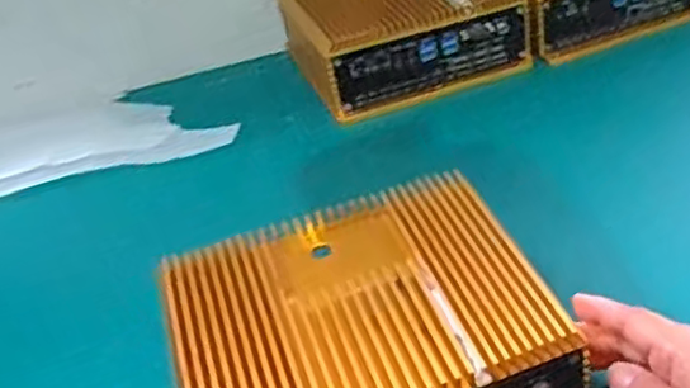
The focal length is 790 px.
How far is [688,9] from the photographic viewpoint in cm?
72.9

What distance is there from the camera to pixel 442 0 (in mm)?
683

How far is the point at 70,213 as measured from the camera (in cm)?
64.8

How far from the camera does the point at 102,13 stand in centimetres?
85.2

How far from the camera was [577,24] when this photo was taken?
0.706 m

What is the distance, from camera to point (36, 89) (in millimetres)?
833

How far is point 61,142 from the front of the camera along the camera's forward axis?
723mm

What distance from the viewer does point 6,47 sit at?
0.819 meters

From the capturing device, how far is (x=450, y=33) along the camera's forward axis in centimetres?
67.4
